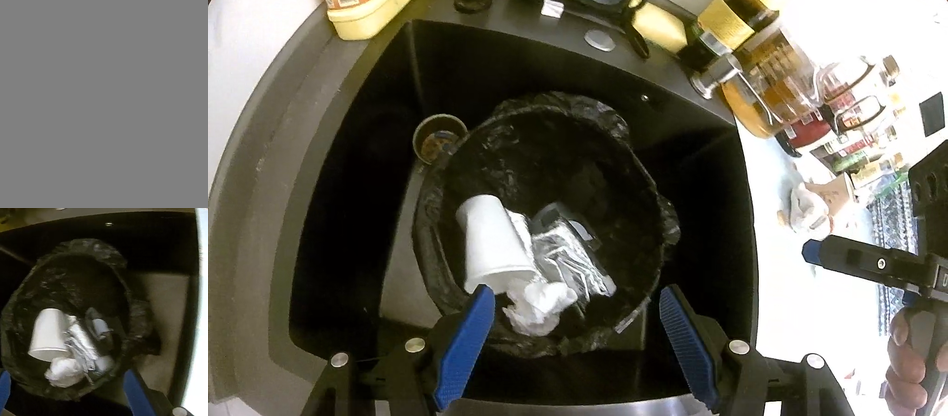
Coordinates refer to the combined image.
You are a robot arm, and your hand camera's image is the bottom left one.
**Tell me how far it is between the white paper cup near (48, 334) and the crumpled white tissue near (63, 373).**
3.1 in

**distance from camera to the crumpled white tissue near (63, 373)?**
12.8 in

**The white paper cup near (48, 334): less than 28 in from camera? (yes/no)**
Yes

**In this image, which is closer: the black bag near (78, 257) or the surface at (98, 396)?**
The black bag near (78, 257)

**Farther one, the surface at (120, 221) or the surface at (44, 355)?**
The surface at (44, 355)

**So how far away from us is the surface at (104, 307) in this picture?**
14.7 in

